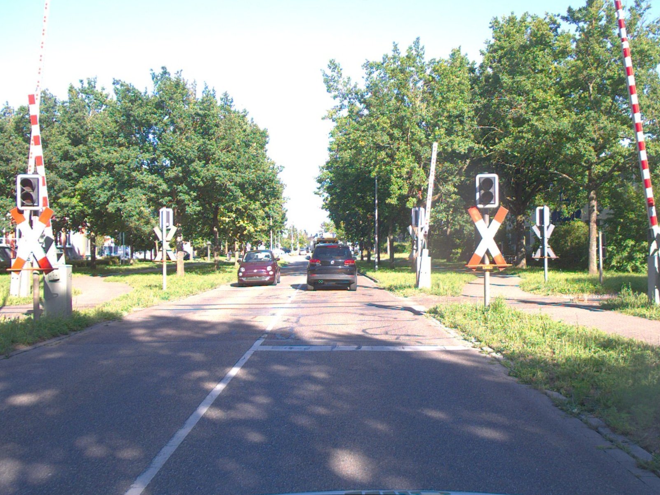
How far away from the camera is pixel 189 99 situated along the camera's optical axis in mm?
35629

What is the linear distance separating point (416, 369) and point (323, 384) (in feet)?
4.83

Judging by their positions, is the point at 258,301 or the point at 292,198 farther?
the point at 292,198

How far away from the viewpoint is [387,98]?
30635 mm

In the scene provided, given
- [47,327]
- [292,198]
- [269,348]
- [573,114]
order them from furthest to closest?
[292,198] → [573,114] → [47,327] → [269,348]

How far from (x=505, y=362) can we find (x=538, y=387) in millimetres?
1256

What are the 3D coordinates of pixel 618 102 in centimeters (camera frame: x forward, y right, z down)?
(2756, 1221, -584)

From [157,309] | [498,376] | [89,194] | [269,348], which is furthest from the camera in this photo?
[89,194]

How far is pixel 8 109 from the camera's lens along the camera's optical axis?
42076mm

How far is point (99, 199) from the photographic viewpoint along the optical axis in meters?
34.1

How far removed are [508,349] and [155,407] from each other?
516 centimetres

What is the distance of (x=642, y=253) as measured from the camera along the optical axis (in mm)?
32704

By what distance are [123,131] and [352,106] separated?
43.7ft

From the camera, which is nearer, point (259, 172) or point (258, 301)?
point (258, 301)

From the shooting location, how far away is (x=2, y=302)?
804 inches

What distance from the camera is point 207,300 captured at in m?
20.9

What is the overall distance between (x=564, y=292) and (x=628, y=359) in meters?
13.5

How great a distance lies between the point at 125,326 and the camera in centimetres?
1393

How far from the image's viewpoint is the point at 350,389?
23.5 feet

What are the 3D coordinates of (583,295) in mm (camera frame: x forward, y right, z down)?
(17880, 6929, 1267)

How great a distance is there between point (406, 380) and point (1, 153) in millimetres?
32410

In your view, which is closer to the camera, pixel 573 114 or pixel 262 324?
pixel 262 324

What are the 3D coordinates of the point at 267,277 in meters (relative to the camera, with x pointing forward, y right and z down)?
(28.48, -2.67, 1.22)
